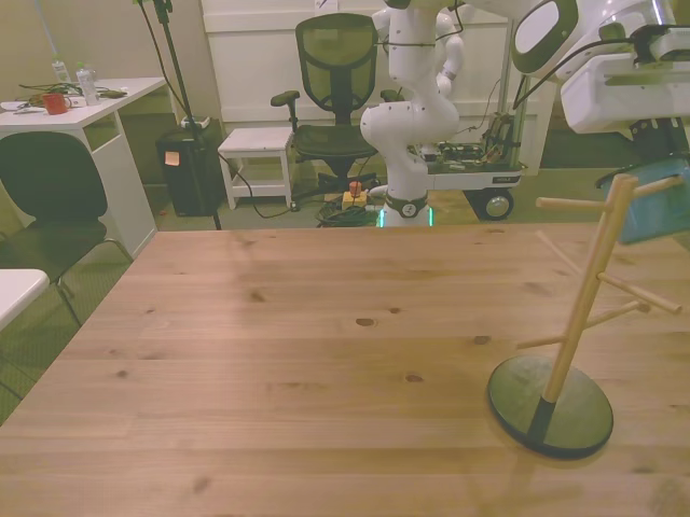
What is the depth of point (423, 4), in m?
0.855
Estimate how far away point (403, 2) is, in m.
0.837
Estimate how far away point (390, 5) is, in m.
0.853
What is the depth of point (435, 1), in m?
0.851
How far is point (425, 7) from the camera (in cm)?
86.5
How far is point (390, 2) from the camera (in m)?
0.844
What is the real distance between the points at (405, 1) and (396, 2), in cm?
1.9
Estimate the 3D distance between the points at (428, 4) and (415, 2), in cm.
3.1
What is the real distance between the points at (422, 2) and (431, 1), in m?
0.020
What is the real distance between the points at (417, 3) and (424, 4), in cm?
1.6
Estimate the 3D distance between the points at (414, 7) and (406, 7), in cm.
1.7
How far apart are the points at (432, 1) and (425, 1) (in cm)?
1.7
